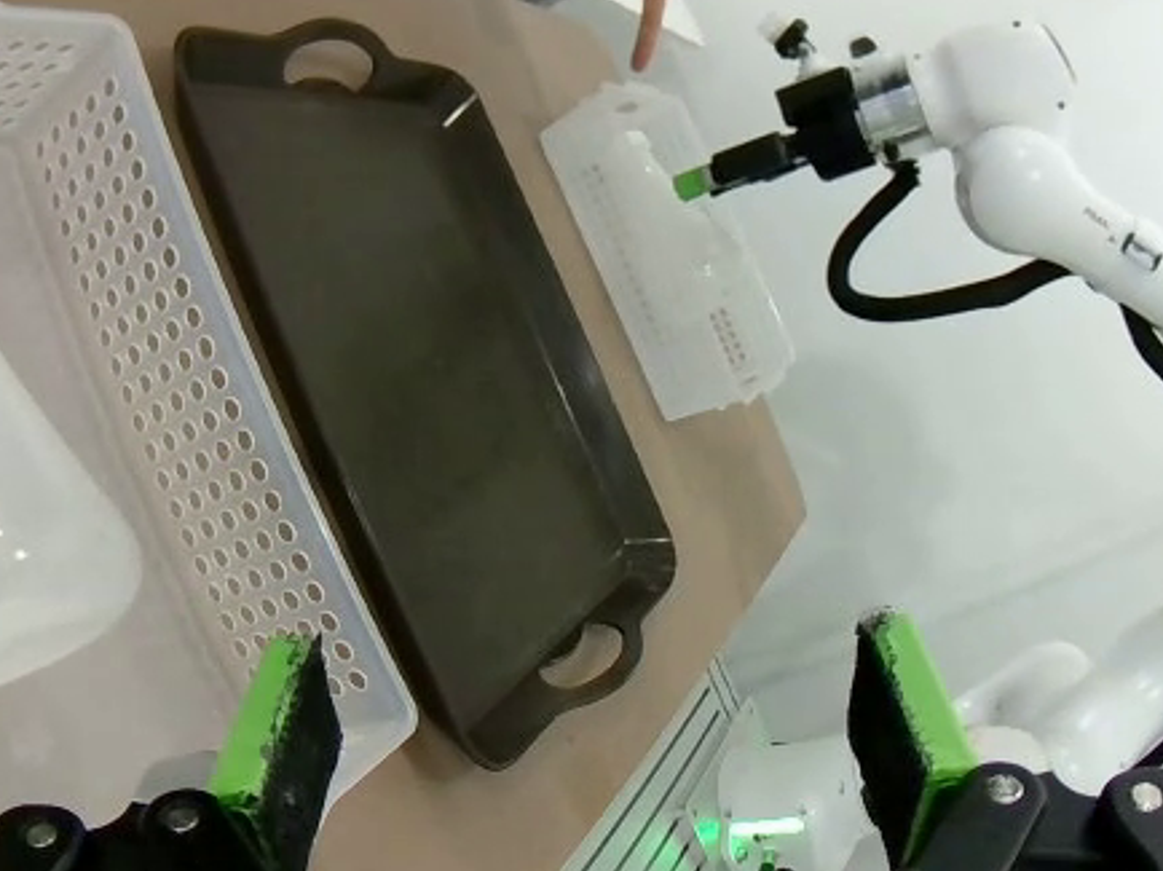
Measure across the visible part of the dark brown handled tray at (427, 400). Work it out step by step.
True size ≈ 39.7 cm
Edge pixels: (284, 34), (580, 706)
Size in pixels = √((580 - 284)² + (706 - 34)²) = 734 px
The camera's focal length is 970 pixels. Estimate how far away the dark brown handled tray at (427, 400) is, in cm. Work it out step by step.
Distance = focal length × true size / size in pixels = 970 × 39.7 / 734 = 52.5 cm
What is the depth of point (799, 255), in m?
1.673
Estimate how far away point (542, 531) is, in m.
0.574
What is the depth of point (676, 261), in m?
0.759
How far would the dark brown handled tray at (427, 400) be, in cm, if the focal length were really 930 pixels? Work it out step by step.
Distance = focal length × true size / size in pixels = 930 × 39.7 / 734 = 50.3 cm
